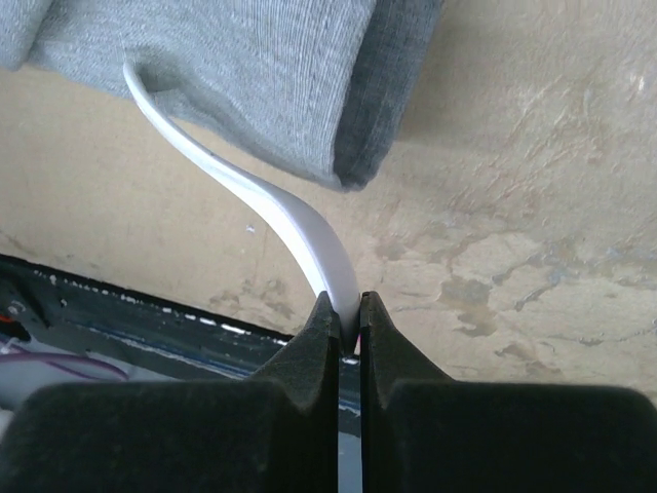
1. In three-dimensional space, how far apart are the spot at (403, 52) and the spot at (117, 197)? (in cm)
20.3 cm
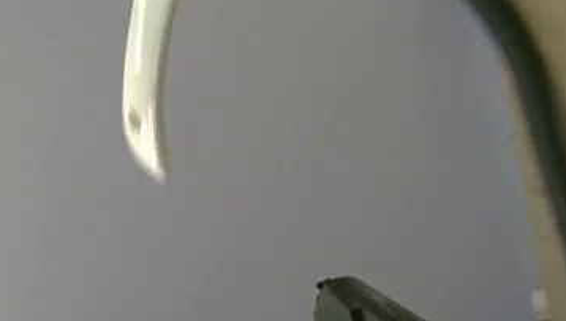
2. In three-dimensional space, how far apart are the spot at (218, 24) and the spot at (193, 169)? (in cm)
13.7 cm
